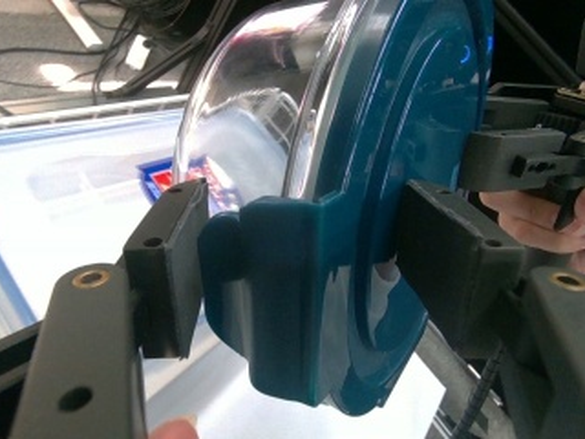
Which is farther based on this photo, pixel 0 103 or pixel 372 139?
pixel 0 103

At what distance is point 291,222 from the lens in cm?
8.6

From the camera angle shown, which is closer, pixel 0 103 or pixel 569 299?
pixel 569 299

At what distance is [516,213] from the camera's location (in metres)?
0.231

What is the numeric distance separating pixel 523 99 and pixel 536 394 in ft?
0.632

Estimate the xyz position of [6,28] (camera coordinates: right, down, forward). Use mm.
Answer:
(-1000, -668, 1344)

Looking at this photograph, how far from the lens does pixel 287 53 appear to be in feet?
0.378

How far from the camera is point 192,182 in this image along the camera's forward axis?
11.2 centimetres

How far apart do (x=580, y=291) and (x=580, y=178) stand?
0.119 metres

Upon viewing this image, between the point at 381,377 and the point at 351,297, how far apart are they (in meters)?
0.063

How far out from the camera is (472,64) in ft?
0.501

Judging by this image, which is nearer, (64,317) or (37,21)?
(64,317)

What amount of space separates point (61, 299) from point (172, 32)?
1.818 meters

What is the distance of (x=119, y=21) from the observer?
168.1 cm

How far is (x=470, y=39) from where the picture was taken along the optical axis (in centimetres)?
14.4

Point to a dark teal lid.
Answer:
(403,138)

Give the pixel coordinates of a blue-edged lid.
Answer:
(30, 192)

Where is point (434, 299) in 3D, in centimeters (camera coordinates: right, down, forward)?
(3.5, 2.0, 9.9)

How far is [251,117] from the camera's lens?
0.120m
